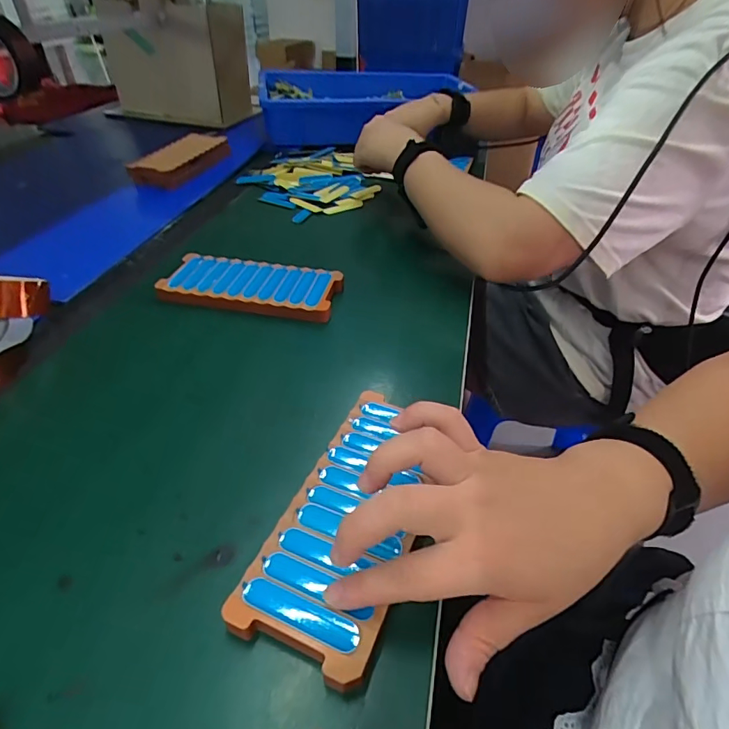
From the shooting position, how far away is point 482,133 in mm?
821

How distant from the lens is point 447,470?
22.5 centimetres

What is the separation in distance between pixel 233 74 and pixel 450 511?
1.355 meters

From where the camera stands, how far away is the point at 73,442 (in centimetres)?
31.8

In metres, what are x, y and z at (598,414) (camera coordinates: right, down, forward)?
(0.360, 0.077, 0.707)

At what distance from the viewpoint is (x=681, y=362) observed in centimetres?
64.1

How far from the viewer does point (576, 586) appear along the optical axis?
217 mm

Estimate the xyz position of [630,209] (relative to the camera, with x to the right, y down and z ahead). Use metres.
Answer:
(0.238, -0.139, 0.411)

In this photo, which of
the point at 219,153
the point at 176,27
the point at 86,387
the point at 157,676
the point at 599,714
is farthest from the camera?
the point at 176,27

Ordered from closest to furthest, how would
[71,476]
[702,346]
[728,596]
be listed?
[728,596] < [71,476] < [702,346]

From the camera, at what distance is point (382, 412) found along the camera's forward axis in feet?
1.093

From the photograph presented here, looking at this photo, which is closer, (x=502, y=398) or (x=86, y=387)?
(x=86, y=387)

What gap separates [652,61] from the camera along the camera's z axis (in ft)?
1.394

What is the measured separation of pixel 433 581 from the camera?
211 millimetres

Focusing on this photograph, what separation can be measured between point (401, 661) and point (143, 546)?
156 mm

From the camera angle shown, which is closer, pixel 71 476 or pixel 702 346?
pixel 71 476

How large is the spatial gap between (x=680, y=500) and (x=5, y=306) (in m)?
0.500

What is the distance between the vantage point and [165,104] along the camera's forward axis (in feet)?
3.203

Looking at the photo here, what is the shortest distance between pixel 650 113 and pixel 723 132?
0.067 meters

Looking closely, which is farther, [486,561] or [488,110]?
[488,110]

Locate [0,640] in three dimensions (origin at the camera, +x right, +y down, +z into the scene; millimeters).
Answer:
(-178, 134, 224)

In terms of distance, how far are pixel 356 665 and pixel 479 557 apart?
0.075 metres

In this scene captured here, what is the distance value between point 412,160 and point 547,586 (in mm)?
459
